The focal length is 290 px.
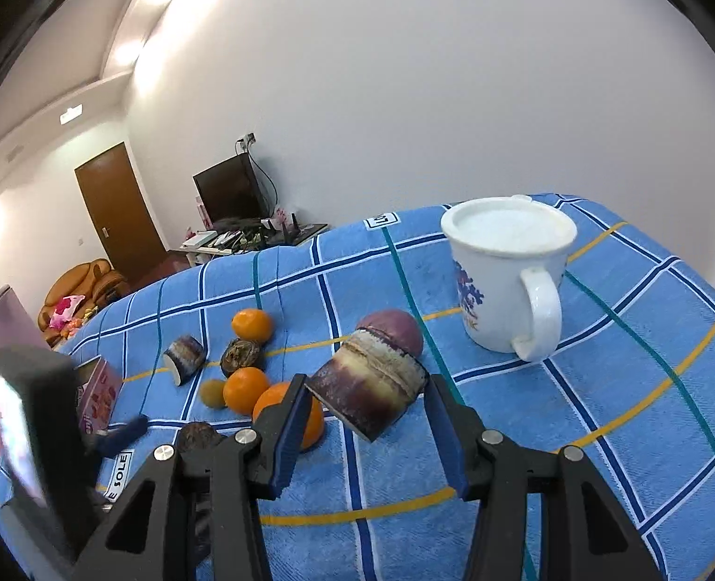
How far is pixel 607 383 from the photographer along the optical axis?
13.8cm

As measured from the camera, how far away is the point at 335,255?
0.298m

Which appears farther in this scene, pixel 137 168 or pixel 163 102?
pixel 137 168

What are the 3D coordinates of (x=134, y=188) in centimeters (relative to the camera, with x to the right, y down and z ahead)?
(-327.1, -155.5, 309.5)

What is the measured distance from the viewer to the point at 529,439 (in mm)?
135

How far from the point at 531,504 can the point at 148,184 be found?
4.515m

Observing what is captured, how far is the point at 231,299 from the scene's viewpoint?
12.10 inches

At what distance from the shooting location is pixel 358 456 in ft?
0.523

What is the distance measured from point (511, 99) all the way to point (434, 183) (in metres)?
0.494

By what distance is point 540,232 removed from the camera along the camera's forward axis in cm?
16.2

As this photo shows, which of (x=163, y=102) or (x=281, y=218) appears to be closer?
(x=281, y=218)

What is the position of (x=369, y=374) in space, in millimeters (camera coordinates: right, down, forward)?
(4, 29, 95)

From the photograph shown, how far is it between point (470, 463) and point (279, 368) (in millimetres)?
211

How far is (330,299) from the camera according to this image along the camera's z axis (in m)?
0.288

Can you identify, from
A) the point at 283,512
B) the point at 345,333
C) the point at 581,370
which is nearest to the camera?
the point at 283,512

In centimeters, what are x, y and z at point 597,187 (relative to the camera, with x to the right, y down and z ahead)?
(85.6, -39.0, 71.6)

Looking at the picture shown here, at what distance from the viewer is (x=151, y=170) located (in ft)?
8.906

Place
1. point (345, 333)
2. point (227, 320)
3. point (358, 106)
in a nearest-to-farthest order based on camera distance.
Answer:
point (345, 333)
point (227, 320)
point (358, 106)

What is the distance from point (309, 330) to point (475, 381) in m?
0.164

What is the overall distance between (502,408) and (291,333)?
0.206 meters

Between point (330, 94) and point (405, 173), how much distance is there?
0.536 meters

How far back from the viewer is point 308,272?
0.297 metres

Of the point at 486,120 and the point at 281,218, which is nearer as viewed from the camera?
the point at 486,120
